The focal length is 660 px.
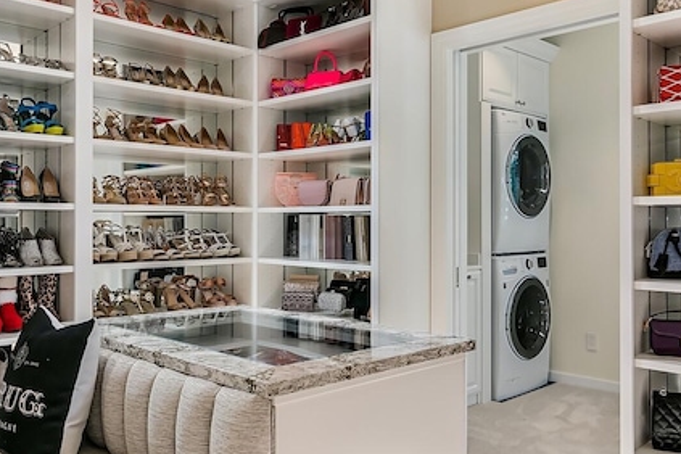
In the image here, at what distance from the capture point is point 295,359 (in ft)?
5.53

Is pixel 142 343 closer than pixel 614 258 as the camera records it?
Yes

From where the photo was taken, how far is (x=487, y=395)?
4.42 meters

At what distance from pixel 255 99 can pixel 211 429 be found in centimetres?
267

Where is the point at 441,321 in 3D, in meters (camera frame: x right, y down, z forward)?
(0.53, 0.50, 3.48)

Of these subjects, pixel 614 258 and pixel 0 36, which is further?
pixel 614 258

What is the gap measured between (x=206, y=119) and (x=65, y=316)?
1.51 meters

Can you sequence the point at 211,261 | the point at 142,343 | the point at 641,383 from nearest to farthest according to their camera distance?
the point at 142,343
the point at 641,383
the point at 211,261

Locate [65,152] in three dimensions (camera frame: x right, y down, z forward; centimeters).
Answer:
(-135, -37, 325)

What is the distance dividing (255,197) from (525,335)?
215cm

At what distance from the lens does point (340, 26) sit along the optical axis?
3.45 metres

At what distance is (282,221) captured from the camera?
4087 millimetres

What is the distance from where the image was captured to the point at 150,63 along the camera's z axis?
3.89 m

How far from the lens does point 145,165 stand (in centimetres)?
384

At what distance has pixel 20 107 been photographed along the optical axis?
10.5ft

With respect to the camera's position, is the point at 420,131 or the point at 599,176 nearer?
the point at 420,131

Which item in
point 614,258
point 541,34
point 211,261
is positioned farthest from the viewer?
point 614,258

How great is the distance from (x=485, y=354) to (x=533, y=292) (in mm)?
646

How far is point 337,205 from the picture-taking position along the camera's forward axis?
3.57 meters

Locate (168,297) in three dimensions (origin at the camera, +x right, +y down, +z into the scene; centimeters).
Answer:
(-97, 39, 372)

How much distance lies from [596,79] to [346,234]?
2385 millimetres

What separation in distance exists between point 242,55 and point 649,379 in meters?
2.80

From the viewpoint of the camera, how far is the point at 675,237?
229cm
